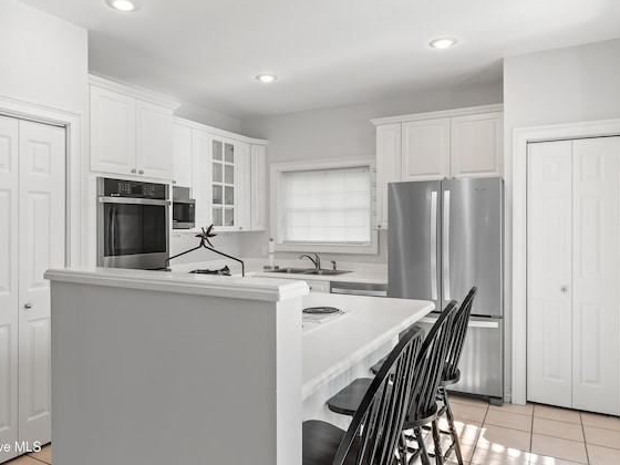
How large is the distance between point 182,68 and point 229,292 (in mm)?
3039

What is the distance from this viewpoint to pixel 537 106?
3683 mm

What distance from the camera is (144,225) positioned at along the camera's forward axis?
367cm

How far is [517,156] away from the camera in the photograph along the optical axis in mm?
3712

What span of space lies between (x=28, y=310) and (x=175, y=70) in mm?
2187

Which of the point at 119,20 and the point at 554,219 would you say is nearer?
the point at 119,20

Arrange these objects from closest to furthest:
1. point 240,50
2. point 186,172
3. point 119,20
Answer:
1. point 119,20
2. point 240,50
3. point 186,172

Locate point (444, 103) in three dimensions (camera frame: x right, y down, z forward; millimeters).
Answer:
(1290, -1239, 4626)

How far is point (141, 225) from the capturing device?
11.9ft

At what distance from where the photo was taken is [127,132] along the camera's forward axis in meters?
3.54

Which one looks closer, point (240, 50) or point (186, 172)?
point (240, 50)

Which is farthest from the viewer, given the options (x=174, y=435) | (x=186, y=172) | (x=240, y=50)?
(x=186, y=172)

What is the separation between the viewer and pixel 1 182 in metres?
2.63

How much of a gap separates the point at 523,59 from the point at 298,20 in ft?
6.08

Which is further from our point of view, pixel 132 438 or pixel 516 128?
pixel 516 128

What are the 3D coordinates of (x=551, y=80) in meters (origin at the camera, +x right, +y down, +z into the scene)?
(1.81, -1.14, 3.64)

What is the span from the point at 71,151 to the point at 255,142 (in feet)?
8.51

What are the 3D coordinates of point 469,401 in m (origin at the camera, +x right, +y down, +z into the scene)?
(1.26, 1.33, 3.80)

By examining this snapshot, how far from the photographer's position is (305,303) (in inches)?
108

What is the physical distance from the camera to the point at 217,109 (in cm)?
519

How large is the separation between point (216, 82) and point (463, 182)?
2.29 metres

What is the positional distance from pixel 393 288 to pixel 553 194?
55.1 inches

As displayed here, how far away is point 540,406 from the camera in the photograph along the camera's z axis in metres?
3.68
